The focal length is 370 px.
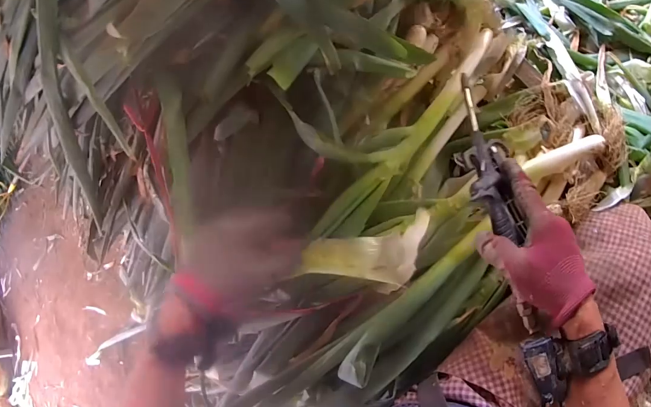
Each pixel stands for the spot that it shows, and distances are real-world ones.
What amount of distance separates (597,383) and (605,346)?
3.5cm

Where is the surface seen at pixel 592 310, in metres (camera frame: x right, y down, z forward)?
(0.237, 0.096, 0.253)

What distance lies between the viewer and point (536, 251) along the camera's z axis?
28.9 cm

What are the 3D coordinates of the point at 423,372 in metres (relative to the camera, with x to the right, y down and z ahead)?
(0.152, 0.256, 0.504)

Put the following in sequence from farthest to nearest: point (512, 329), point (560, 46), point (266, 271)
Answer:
point (560, 46) > point (512, 329) > point (266, 271)

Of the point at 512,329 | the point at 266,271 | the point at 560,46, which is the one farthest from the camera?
the point at 560,46

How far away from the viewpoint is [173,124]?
1.342ft

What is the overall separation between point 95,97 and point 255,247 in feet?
0.809

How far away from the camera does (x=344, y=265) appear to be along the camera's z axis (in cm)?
39.1

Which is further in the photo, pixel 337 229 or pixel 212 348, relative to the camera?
pixel 337 229

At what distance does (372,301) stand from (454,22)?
44.0 centimetres

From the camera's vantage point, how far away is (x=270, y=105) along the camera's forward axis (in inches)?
17.83

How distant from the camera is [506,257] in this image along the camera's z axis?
30.4 centimetres

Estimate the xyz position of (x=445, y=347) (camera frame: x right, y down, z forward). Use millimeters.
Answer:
(184, 219, 510)

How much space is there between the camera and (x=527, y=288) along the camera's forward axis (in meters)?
0.287

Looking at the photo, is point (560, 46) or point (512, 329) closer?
point (512, 329)

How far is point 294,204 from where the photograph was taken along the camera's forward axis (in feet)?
1.630

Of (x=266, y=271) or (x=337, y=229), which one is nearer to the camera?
(x=266, y=271)

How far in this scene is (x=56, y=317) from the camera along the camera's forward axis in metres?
1.305

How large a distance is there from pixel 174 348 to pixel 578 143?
1.815 ft

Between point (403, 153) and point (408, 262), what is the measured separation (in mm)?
156

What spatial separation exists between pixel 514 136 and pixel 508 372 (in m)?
0.320

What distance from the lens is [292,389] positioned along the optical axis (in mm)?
454
